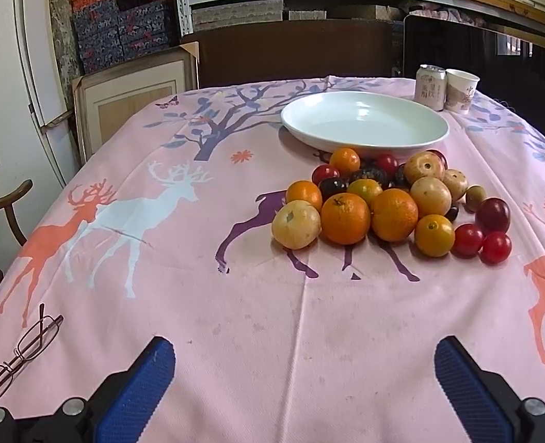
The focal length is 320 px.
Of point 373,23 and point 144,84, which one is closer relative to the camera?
point 373,23

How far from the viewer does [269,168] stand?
0.40m

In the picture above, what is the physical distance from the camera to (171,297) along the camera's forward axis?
9.70 inches

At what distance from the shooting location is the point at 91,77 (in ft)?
4.02

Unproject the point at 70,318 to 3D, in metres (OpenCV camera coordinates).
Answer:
(-0.182, 0.079, 0.231)

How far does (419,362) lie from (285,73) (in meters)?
1.30

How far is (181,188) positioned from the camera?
386 millimetres

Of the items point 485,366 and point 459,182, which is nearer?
point 485,366

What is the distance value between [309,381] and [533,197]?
1.200ft

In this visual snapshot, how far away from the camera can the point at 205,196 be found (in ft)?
1.20

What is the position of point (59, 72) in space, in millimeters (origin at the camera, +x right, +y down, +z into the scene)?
(-1057, -751, 1169)

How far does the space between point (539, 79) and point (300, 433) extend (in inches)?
67.50

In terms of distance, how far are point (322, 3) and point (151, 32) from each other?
79.1 centimetres

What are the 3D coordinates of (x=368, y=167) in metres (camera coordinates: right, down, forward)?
(0.108, -0.063, 0.348)

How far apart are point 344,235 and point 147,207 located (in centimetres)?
22.6

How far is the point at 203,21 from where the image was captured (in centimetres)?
118.5

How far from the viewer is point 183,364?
0.649 ft

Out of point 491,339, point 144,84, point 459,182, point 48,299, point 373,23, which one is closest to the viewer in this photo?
point 491,339

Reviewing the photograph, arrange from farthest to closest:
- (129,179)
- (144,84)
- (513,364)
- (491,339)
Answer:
(144,84) → (129,179) → (491,339) → (513,364)

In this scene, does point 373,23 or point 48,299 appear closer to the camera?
point 48,299

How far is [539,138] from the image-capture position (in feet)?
1.42

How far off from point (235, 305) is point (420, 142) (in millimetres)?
364

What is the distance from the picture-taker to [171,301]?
0.798ft
